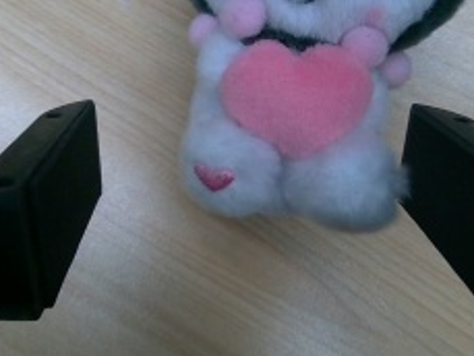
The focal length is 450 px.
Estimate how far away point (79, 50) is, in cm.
14.3
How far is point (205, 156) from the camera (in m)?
0.095
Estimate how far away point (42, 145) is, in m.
0.078
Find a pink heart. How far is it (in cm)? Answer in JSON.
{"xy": [297, 96], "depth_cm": 9.1}
